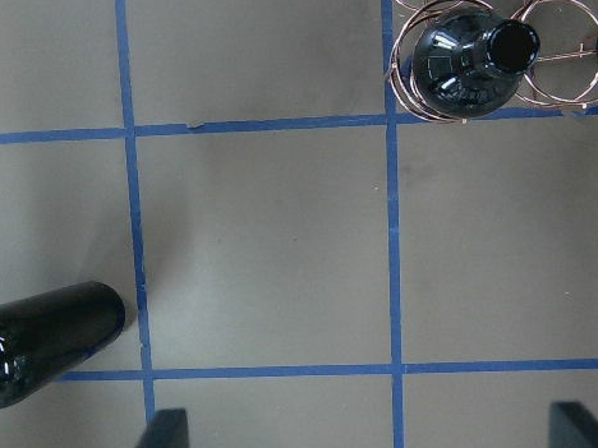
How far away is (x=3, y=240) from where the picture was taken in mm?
588

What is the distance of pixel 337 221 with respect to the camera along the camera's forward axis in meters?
0.555

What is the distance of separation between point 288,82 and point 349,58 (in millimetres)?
60

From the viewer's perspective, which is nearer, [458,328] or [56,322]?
[56,322]

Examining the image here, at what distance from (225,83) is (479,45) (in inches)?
11.47

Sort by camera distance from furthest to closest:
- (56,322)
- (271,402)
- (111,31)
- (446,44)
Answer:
(271,402), (111,31), (56,322), (446,44)

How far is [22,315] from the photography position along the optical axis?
17.39 inches

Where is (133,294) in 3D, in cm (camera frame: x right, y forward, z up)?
(-16.0, 58.5, -6.8)

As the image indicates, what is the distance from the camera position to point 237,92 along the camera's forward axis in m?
0.544

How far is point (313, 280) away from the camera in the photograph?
567 millimetres

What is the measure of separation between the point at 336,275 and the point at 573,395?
0.255 m

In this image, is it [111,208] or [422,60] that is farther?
[111,208]

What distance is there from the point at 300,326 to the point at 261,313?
40 millimetres

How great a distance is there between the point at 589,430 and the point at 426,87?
0.293 metres

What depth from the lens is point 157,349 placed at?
59.3 centimetres

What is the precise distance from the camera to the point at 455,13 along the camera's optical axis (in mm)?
360

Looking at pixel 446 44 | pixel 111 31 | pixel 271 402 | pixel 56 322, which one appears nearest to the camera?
pixel 446 44

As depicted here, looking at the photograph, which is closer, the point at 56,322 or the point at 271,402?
the point at 56,322

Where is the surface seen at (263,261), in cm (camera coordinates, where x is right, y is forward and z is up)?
(-3.3, 56.8, -3.5)

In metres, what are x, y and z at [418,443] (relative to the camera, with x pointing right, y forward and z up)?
(0.117, 0.584, -0.215)

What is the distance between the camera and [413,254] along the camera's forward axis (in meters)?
0.554

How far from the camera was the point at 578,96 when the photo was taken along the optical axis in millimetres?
515

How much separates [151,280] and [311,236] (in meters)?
0.161
